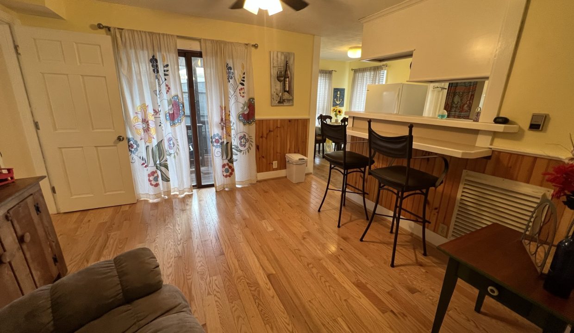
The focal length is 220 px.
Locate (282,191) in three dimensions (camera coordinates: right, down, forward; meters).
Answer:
(-0.07, 0.38, 3.40)

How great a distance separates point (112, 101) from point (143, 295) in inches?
93.4

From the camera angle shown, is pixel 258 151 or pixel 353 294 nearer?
pixel 353 294

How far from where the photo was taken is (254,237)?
7.40 feet

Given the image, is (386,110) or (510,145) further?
(386,110)

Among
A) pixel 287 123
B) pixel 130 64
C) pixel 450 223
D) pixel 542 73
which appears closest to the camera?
pixel 542 73

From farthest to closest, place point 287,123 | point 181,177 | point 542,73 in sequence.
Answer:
point 287,123 > point 181,177 > point 542,73

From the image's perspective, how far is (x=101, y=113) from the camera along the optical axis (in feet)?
8.25

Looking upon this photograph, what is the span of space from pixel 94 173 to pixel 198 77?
1.75 meters

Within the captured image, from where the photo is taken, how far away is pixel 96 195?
269cm

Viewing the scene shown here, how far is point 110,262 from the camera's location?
1.10 metres

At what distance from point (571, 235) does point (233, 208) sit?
269 cm

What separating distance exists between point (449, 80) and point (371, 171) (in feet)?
3.61

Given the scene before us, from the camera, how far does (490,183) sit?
5.79 feet

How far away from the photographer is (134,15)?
8.41 ft

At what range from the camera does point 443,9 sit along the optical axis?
1.99 meters

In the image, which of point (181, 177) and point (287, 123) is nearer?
point (181, 177)

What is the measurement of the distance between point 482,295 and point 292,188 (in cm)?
246

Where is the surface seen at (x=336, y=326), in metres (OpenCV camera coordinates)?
(0.31, 0.99, 1.39)

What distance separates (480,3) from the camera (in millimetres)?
1744

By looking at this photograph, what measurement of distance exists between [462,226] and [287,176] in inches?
99.0

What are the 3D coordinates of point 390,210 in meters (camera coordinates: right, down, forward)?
(1.19, 0.51, 2.57)

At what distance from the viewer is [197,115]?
3.25 meters
